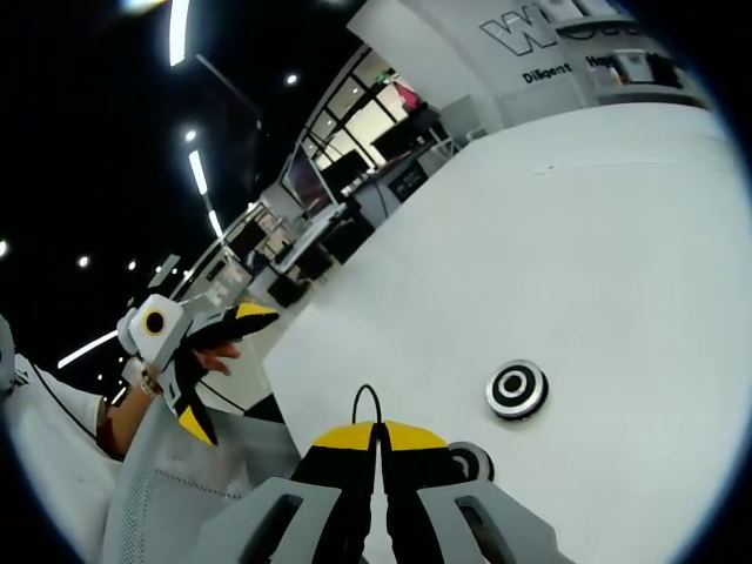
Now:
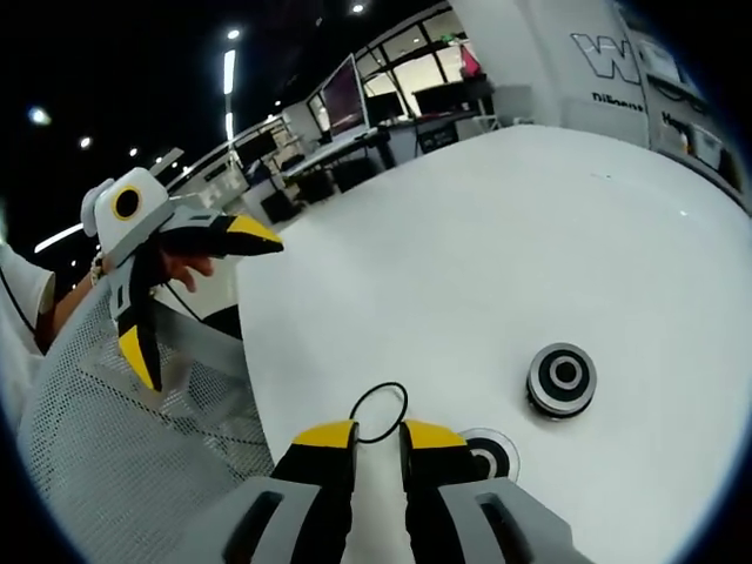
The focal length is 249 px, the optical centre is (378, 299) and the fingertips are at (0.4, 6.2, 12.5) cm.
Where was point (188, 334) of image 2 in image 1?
[239, 427]
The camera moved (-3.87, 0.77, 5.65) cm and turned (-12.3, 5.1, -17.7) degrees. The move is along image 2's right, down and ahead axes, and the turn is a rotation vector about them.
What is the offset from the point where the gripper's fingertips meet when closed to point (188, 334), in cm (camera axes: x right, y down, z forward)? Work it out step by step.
Match in image 1: (239, 427)
Lens distortion: too large to triangulate
Depth by eye ≈ 20.9 cm
Right of the camera ≈ -20.6 cm
Down from the camera ≈ 3.7 cm
From the fingertips = (right, down, depth) - fingertips = (-20.6, 3.7, 20.9) - (0.4, 6.2, 12.5) = (-21.0, -2.5, 8.4) cm
Between the fingers? no
